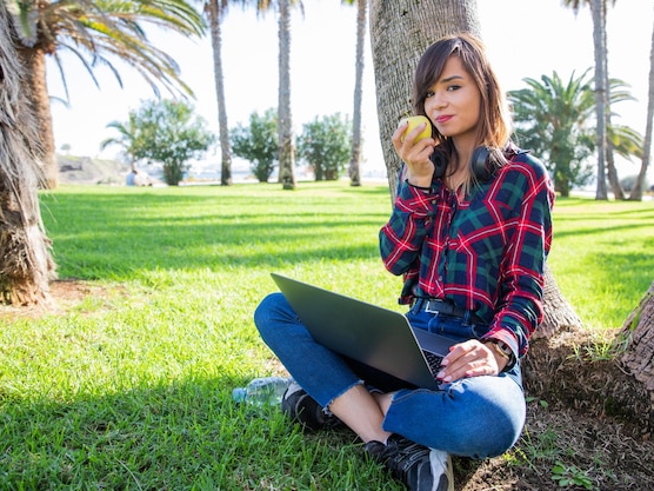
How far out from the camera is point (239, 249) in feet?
17.8

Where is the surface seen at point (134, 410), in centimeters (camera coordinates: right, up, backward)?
(-76, -65, -203)

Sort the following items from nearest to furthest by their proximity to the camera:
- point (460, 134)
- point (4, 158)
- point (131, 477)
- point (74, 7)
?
point (131, 477) → point (460, 134) → point (4, 158) → point (74, 7)

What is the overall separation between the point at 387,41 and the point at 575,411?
1.75 m

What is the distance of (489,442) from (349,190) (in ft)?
55.1

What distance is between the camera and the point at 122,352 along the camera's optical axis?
8.64 feet

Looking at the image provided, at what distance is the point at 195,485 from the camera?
1.55 metres

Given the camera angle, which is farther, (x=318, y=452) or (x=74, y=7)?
(x=74, y=7)

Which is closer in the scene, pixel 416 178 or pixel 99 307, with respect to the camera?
pixel 416 178

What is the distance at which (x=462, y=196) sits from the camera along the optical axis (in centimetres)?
183

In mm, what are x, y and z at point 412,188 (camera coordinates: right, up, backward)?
(310, 205, -1820)

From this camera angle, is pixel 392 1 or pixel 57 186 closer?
pixel 392 1

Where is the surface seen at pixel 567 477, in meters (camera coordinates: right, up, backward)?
(0.80, -0.77, -1.66)

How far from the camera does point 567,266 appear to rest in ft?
17.3

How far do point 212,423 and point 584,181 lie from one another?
21.8m

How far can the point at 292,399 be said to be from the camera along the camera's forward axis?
1940mm

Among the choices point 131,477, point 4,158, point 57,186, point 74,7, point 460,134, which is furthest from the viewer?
point 57,186

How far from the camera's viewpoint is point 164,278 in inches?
161

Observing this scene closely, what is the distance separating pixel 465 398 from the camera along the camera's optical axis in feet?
4.64

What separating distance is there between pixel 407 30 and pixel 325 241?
13.4 ft

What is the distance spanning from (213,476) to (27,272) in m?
2.15

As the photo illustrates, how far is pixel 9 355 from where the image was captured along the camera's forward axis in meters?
2.54

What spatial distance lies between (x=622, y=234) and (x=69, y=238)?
26.3ft
